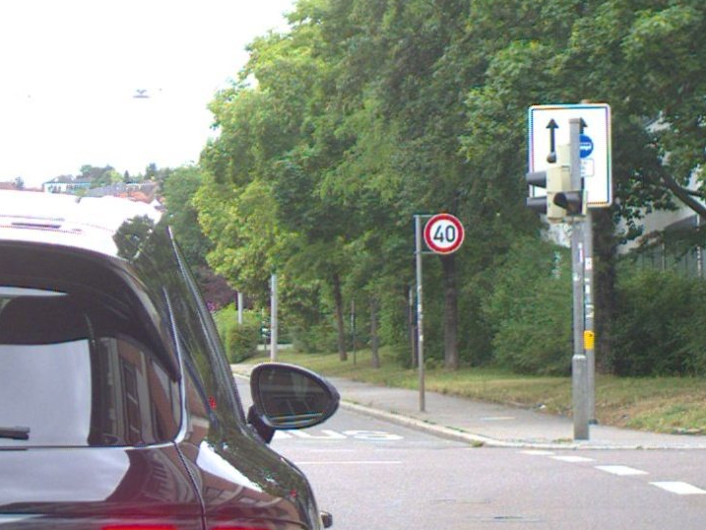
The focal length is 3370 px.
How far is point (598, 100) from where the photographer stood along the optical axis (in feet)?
137

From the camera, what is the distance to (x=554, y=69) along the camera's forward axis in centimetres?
4372

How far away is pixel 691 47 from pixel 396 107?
18328 millimetres

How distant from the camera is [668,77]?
42454 mm

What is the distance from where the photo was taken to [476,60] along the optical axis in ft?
170

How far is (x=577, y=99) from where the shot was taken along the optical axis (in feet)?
143

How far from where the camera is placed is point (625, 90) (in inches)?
1723

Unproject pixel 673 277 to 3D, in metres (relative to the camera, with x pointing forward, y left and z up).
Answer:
(64.38, -6.06, -0.24)

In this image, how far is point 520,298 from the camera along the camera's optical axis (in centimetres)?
7322

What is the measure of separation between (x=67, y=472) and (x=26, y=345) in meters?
0.29

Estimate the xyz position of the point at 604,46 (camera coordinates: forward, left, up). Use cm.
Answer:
(4321, -319, 275)

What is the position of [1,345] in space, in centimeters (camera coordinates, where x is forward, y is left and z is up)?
(547, 57, -13)

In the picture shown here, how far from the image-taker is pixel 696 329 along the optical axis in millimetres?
61092

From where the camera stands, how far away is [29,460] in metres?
5.34
